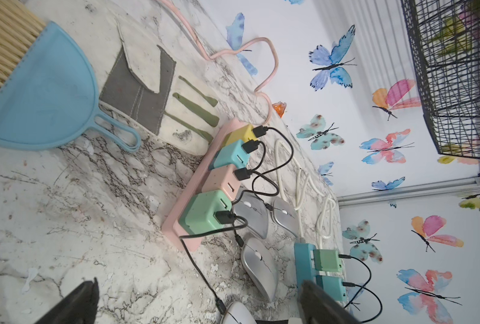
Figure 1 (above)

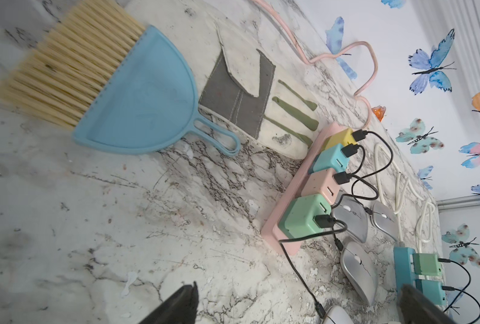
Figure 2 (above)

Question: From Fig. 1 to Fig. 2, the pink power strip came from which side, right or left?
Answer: left

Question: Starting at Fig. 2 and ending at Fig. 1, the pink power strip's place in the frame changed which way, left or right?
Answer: left

